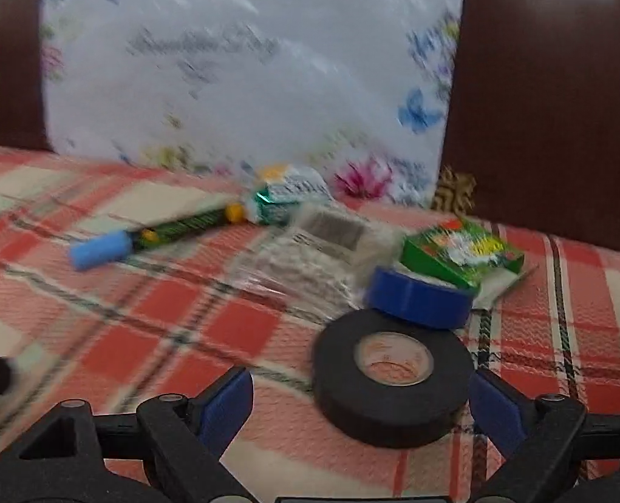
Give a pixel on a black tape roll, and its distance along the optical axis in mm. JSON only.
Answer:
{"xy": [392, 395], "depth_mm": 171}

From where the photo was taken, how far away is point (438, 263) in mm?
253

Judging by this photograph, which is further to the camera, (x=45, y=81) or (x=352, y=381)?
(x=45, y=81)

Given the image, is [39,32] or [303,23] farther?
[39,32]

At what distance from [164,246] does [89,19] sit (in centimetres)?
30.2

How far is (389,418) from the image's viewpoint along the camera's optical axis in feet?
0.529

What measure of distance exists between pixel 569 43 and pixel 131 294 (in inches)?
13.77

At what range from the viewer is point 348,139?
369 millimetres

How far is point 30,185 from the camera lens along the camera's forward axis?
37.3 centimetres

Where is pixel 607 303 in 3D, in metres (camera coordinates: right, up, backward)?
(0.192, -0.033, -0.245)

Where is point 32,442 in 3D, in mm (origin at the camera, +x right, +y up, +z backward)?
(-55, -36, -70)

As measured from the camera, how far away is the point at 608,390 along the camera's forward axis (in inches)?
7.28

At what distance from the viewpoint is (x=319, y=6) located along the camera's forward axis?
328 mm

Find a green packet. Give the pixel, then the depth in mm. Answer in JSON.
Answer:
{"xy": [458, 253], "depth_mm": 259}

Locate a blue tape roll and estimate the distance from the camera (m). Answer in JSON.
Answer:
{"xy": [415, 297], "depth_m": 0.207}

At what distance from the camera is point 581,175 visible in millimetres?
314

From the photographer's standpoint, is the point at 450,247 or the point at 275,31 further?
the point at 275,31

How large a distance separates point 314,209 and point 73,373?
171 millimetres

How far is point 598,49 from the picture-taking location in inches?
10.59

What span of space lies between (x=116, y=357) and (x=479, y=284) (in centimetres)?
19.6
